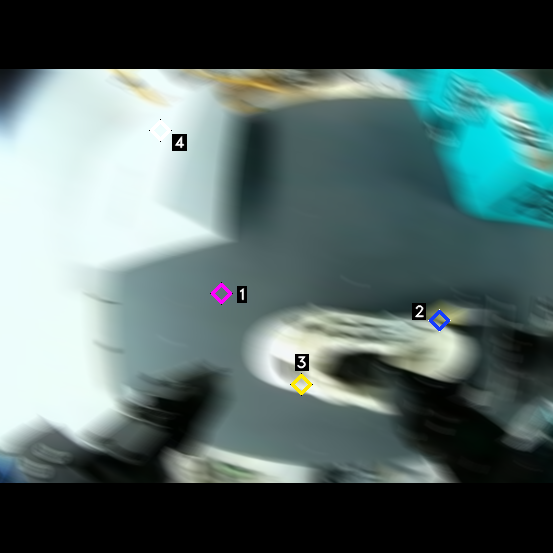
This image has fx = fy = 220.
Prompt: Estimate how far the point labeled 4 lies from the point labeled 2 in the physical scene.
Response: 482mm

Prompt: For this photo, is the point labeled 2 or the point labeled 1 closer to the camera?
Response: the point labeled 2

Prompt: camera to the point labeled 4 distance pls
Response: 258mm

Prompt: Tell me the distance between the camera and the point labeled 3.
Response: 219mm

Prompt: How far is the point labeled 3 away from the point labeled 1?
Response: 188mm

